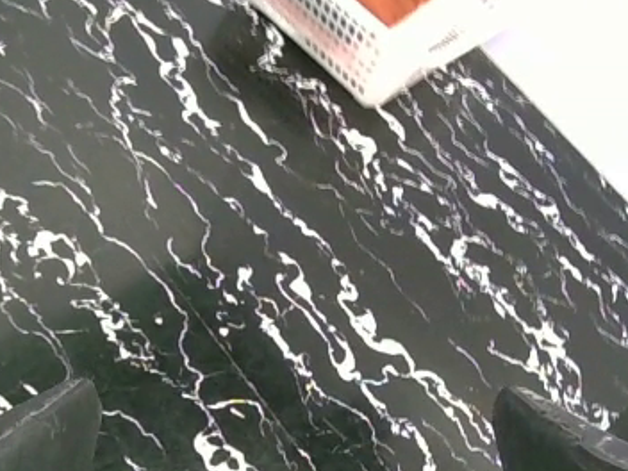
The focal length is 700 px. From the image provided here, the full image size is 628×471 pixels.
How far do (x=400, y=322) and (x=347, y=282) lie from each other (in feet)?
0.18

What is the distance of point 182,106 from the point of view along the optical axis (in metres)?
0.64

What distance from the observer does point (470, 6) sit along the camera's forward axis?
32.46 inches

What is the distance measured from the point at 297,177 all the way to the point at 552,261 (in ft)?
0.89

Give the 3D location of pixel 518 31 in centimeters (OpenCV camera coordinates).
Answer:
(25.0, -24.9, 88.7)

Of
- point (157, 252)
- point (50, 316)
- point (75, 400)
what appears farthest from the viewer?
point (157, 252)

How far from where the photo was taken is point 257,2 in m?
0.74

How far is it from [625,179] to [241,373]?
540mm

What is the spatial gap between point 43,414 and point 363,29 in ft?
1.87

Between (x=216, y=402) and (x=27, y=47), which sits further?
(x=27, y=47)

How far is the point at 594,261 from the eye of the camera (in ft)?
2.37

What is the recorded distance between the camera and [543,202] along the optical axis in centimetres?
74.3

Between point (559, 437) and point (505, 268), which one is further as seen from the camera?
point (505, 268)

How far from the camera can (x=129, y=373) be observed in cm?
47.6

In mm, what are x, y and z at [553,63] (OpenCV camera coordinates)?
(290, -206, 870)

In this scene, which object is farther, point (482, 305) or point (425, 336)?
point (482, 305)

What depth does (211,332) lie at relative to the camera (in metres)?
0.52

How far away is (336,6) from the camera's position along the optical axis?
0.65m

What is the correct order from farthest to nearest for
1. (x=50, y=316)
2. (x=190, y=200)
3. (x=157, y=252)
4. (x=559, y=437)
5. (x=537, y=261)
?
(x=537, y=261) > (x=190, y=200) > (x=157, y=252) > (x=50, y=316) > (x=559, y=437)

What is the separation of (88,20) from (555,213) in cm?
49.9

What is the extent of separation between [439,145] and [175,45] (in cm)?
28.0

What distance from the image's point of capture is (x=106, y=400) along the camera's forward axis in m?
0.46

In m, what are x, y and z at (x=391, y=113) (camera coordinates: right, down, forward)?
(0.079, -0.124, 0.734)
